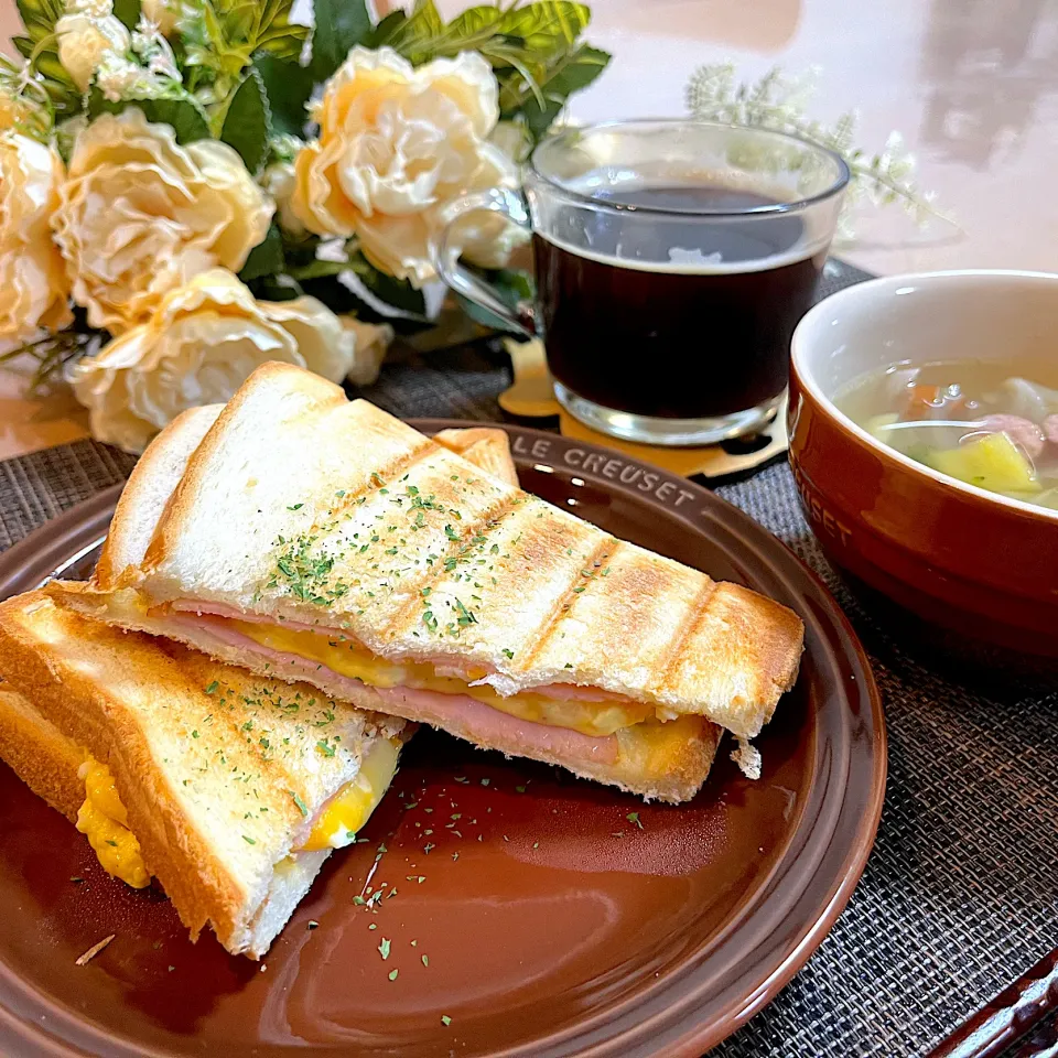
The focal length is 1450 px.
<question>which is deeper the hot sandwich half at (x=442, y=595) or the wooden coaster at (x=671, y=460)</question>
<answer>the wooden coaster</answer>
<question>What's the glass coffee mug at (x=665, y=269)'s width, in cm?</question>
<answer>around 9.1 cm</answer>
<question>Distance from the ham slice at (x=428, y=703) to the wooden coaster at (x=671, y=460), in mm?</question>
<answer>around 121 mm</answer>
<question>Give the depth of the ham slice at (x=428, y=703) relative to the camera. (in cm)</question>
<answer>around 31.6 cm</answer>
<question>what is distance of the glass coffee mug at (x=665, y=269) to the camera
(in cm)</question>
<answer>around 37.7 cm</answer>
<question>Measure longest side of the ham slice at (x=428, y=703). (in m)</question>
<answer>around 0.102 m</answer>
